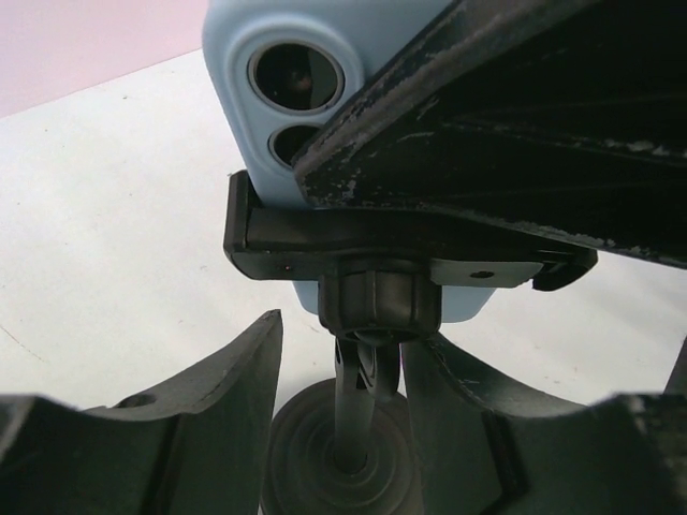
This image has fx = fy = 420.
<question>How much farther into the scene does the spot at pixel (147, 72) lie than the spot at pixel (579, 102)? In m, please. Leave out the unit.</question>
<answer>0.538</answer>
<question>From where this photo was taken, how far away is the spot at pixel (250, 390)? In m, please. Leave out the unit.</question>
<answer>0.082</answer>
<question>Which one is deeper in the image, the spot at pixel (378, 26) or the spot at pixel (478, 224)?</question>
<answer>spot at pixel (478, 224)</answer>
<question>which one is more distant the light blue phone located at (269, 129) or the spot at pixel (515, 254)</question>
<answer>spot at pixel (515, 254)</answer>
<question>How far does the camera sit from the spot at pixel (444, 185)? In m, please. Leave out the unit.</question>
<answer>0.081</answer>
